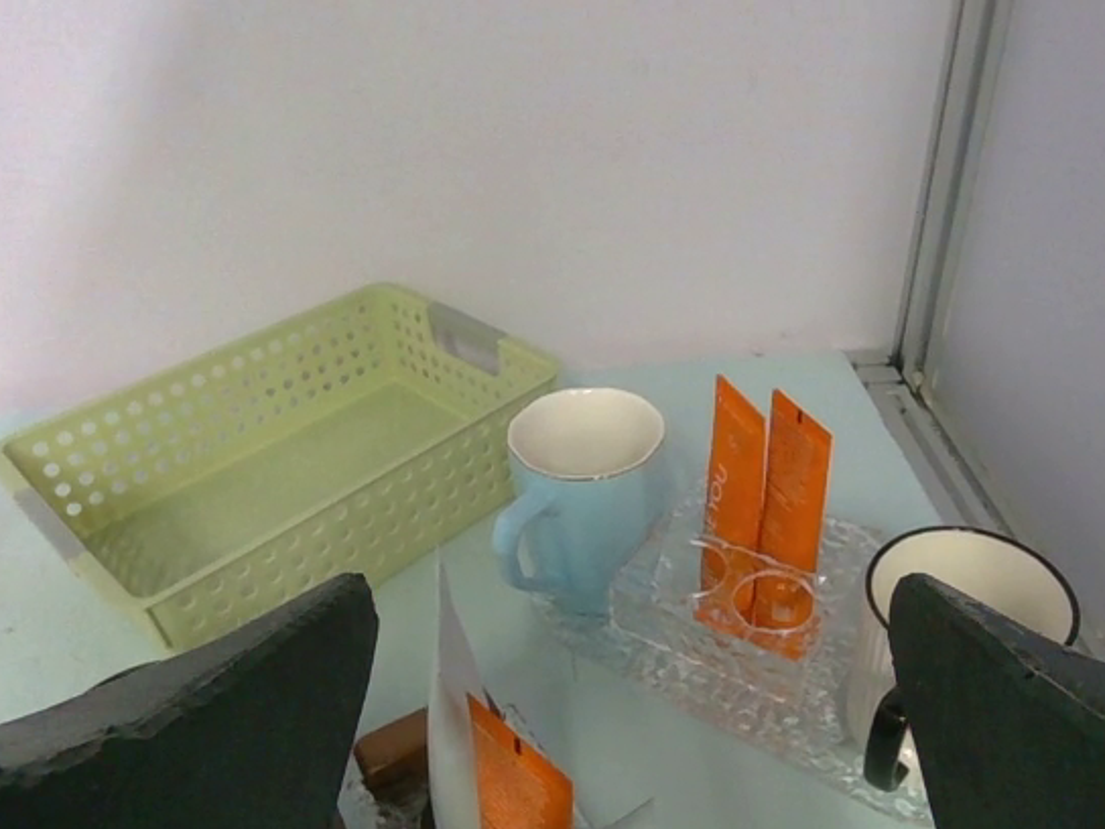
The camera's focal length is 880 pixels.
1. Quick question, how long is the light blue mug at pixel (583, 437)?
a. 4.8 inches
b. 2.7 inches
a
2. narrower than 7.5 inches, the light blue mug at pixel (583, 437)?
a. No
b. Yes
b
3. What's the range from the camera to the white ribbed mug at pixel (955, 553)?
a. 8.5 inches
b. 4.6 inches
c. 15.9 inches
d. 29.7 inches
c
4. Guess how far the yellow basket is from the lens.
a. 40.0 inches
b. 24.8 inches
b
